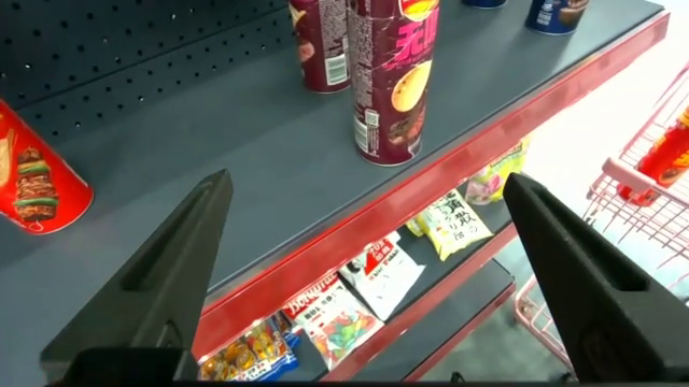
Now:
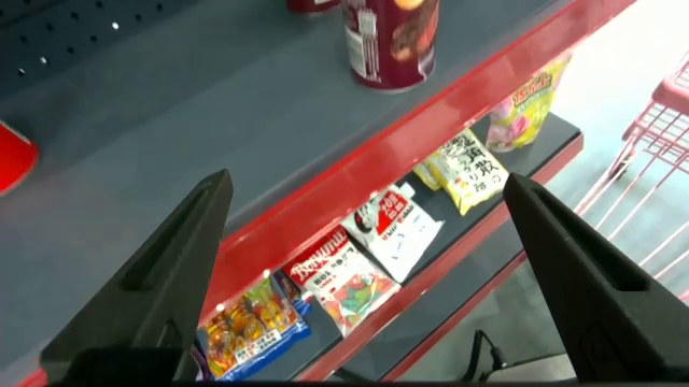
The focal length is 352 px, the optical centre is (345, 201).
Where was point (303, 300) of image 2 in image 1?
[293, 333]
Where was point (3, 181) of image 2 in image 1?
[67, 216]
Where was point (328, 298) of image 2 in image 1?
[317, 332]
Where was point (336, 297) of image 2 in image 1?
[324, 331]
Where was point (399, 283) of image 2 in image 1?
[383, 321]
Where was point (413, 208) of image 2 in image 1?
[398, 251]
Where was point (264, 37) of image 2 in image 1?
[284, 108]
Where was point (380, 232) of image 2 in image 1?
[367, 273]
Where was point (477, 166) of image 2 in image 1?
[457, 216]
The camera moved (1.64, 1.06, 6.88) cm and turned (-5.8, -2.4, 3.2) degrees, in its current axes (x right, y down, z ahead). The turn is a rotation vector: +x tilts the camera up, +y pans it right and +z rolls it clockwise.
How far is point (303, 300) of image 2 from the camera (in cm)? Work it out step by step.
In image 1: (293, 333)
Lens distortion: small
Corrected for the turn = (293, 333) rotated by (5.8, 2.4, -3.2) degrees = (316, 295)
Disparity in x = 316 − 303 = 13 px
Pixels from centre = 316 − 345 = -29 px
Depth = (focal length × move right − pixels from centre × move ahead) ÷ disparity = (352 × 1.64 − (-29) × 6.88) ÷ 13 = (577.28 − (-199.52)) ÷ 13 = 776.8 ÷ 13 = 59.8 cm
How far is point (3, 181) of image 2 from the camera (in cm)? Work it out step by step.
In image 1: (67, 216)
Lens distortion: small
Corrected for the turn = (67, 216) rotated by (5.8, 2.4, -3.2) degrees = (91, 195)
Disparity in x = 91 − 3 = 88 px
Pixels from centre = 91 − 345 = -254 px
Depth = (focal length × move right − pixels from centre × move ahead) ÷ disparity = (352 × 1.64 − (-254) × 6.88) ÷ 88 = (577.28 − (-1747.52)) ÷ 88 = 2324.8 ÷ 88 = 26.4 cm
